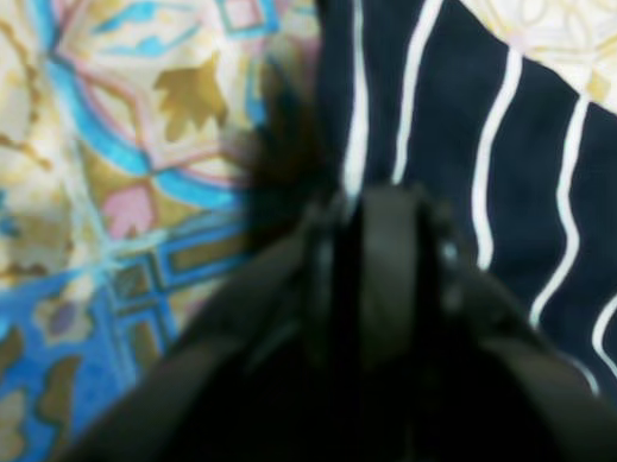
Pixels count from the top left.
[INFO] camera-to-spot at pixel (x=533, y=81) distance (inches): 6.3
[INFO] depth to the spot at pixel (x=133, y=195) (inches): 5.9
[INFO] sensor-to-spot at pixel (x=194, y=125) distance (inches): 6.0
[INFO] distance from camera to the spot at pixel (x=94, y=126) (inches): 5.8
[INFO] estimated depth of the spot at pixel (x=480, y=192) (inches): 6.1
[INFO] distance from camera to the spot at pixel (x=4, y=94) (inches): 5.7
[INFO] measured distance the spot at pixel (x=194, y=125) to the spot at pixel (x=533, y=81) (inches): 3.3
